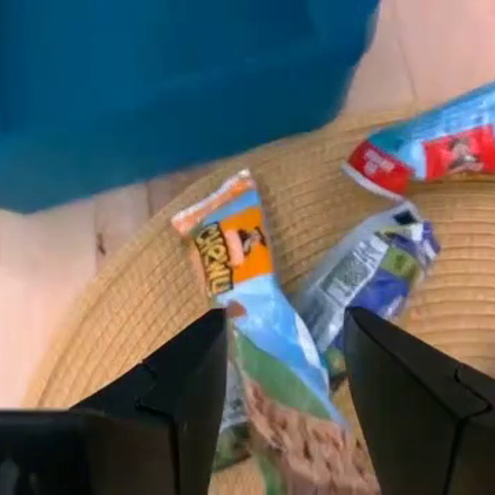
**Question:** For alignment with the orange-and-blue bar seen at (x=252, y=315), what lateral step should the arm take in cm? Use signs: + is right.
**Answer:** -0.9

**Question:** find the forward offset of the orange-and-blue bar seen at (x=252, y=315) from the fingertips along the tool axis
Answer in cm.
**Answer:** 3.7

